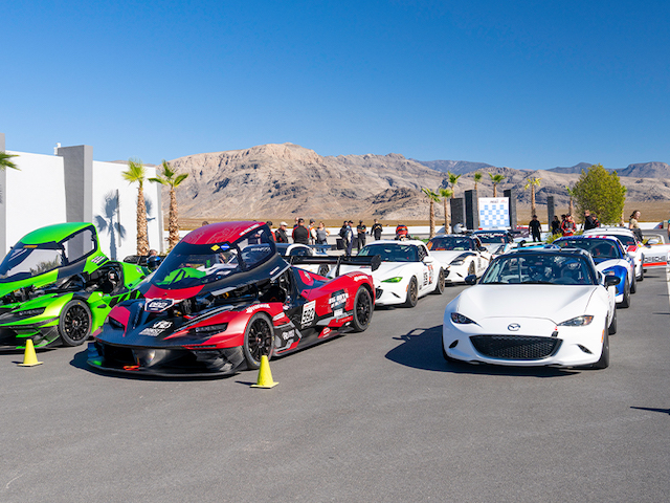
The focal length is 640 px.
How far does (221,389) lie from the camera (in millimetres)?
7030

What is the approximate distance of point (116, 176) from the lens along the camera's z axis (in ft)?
91.8

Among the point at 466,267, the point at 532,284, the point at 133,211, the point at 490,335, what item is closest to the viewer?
the point at 490,335

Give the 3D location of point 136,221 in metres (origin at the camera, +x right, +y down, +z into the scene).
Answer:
(-9.21, -1.38, 29.41)

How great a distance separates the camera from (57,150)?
25.9 m

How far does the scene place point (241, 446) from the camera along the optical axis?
5100mm

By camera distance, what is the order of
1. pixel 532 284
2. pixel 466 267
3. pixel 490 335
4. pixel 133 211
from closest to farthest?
pixel 490 335 → pixel 532 284 → pixel 466 267 → pixel 133 211

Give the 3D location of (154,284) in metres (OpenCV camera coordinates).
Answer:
(-2.35, 0.43, 8.27)

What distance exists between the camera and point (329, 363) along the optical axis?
27.3 feet

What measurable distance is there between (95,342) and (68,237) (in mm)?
3407

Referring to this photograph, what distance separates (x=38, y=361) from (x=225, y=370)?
3.28 m

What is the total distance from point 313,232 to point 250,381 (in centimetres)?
1879

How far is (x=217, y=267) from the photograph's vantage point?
848 centimetres

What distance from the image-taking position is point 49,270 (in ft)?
33.6

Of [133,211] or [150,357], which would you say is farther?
[133,211]

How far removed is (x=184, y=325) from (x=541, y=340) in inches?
160

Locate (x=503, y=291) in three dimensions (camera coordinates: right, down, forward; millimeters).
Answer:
(2132, 512, 8196)

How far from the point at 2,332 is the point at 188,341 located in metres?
3.70

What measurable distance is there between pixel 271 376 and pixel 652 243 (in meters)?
15.9

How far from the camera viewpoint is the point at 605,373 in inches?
288

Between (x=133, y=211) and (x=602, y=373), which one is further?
(x=133, y=211)

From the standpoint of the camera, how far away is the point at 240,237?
886cm
